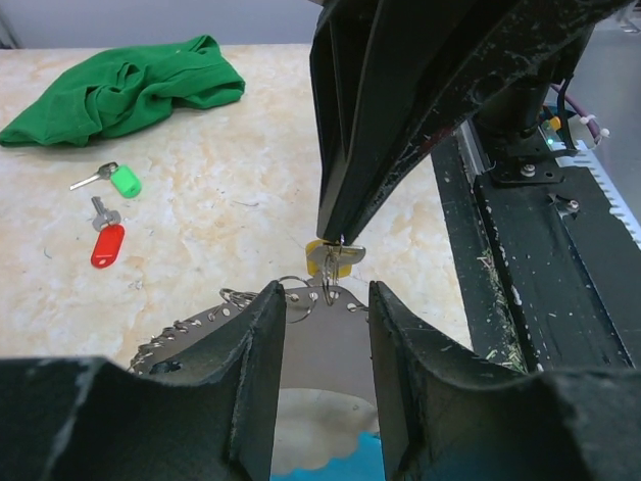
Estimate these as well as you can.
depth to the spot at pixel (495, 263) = 349 millimeters
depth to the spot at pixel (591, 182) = 381 millimeters
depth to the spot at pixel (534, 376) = 36 millimeters
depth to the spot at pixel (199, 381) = 61 millimeters
